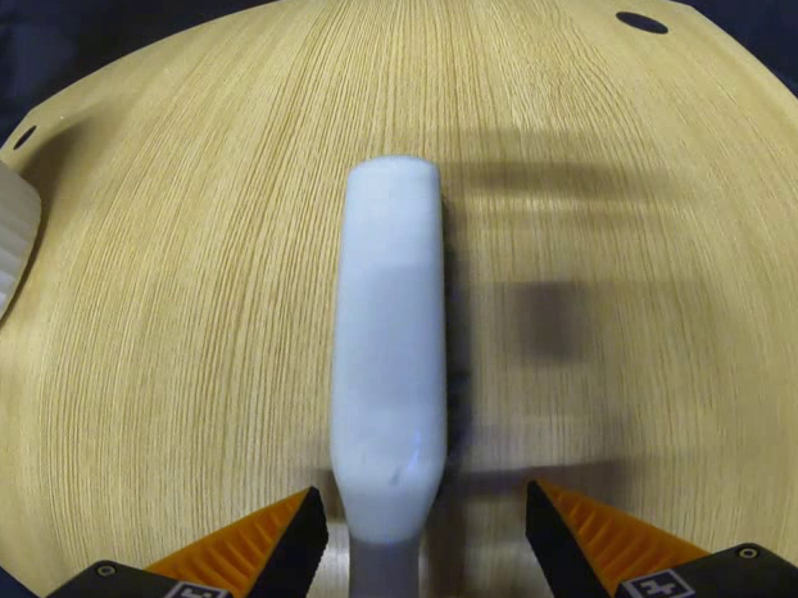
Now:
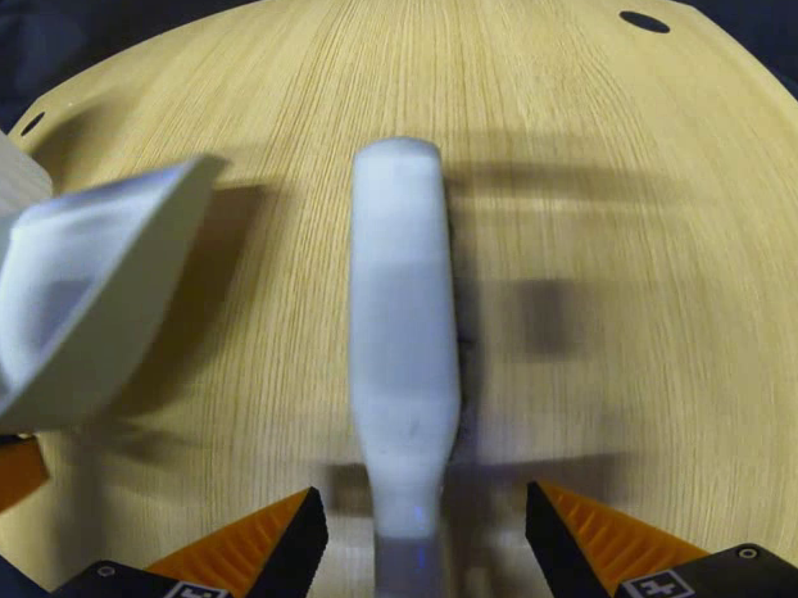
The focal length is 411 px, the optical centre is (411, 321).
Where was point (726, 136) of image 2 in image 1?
[727, 137]
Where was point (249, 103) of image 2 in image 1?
[237, 115]
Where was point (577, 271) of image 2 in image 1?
[574, 273]
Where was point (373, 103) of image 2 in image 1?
[362, 112]
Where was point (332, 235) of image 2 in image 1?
[320, 252]
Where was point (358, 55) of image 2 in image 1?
[347, 64]
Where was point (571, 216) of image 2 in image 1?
[567, 220]
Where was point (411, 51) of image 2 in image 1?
[400, 58]
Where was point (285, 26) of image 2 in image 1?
[274, 35]
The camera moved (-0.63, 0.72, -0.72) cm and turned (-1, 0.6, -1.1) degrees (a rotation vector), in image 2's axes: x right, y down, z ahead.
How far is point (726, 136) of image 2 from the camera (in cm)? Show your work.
Same point in image 1: (727, 137)
Lens distortion: too large to triangulate
Depth ≈ 21.1 cm
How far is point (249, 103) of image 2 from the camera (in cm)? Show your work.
Same point in image 1: (237, 115)
Lens distortion: too large to triangulate
Depth ≈ 25.9 cm
